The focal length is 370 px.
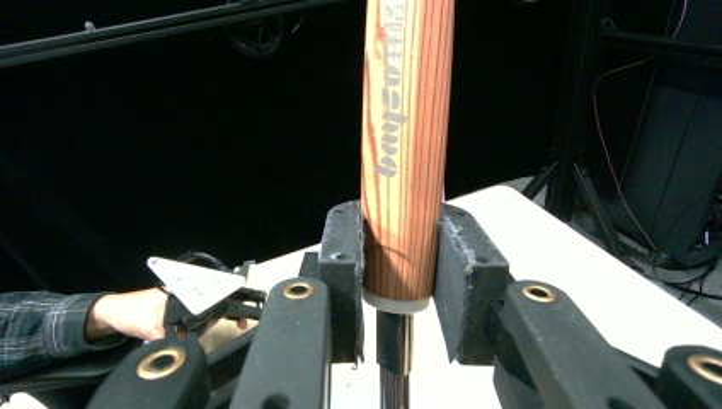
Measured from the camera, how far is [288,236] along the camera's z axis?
136.8cm

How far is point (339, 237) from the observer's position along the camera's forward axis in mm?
83

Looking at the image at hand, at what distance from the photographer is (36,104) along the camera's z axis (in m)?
0.948

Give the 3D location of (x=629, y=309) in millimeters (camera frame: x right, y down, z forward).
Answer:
(326, 127, 447)

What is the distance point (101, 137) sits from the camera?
1.028 meters

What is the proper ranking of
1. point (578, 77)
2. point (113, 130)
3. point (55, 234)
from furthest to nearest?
point (578, 77) → point (55, 234) → point (113, 130)

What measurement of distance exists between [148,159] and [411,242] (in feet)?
3.929

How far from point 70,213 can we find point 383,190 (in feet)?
4.463

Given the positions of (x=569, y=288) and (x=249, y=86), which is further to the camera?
(x=249, y=86)

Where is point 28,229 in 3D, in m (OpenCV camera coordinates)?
(-1.005, 0.075, 1.111)

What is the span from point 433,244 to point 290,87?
108.7cm

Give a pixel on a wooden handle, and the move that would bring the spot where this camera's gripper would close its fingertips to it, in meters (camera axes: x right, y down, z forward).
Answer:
(406,145), offset (0.002, -0.020, -0.026)

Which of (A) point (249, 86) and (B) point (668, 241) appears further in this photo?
(B) point (668, 241)

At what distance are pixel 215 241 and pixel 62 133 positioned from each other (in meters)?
0.532

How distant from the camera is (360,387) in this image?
403 millimetres

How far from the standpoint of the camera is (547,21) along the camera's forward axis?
124.8 cm

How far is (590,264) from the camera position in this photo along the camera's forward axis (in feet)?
1.680

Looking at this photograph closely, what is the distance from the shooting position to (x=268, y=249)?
1.373 metres
